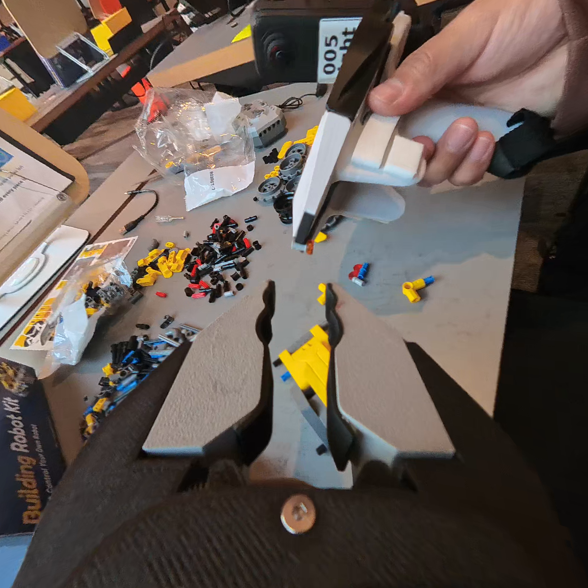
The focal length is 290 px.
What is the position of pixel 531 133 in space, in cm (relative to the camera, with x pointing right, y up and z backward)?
(13.4, 9.0, -16.5)

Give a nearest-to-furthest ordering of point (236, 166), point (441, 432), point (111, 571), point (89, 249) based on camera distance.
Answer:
point (111, 571) → point (441, 432) → point (236, 166) → point (89, 249)

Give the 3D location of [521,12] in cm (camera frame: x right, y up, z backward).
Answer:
(11.6, 14.2, -15.3)

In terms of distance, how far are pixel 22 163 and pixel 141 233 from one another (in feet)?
0.616

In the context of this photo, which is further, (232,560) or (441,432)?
(441,432)

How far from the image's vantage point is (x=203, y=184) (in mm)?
423

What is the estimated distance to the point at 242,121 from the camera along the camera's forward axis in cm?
45.4

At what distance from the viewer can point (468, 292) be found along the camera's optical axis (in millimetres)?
205

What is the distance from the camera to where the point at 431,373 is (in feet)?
0.261

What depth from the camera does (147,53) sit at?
5.942 feet

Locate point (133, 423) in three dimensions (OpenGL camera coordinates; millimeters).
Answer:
(-38, -31, -68)

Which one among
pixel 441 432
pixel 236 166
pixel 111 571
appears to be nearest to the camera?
pixel 111 571

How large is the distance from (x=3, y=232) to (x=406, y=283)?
1.705 feet

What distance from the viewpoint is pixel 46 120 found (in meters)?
1.418

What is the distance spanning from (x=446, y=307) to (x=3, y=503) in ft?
1.067

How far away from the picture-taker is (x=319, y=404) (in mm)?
192

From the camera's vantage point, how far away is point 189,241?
39.2cm

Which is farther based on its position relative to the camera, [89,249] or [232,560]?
[89,249]

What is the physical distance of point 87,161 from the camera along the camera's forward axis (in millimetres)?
3417

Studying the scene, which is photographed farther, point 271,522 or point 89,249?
point 89,249

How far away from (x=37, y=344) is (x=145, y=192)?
11.79 inches

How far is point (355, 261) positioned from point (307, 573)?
0.240m

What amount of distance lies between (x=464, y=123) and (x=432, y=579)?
0.659 feet
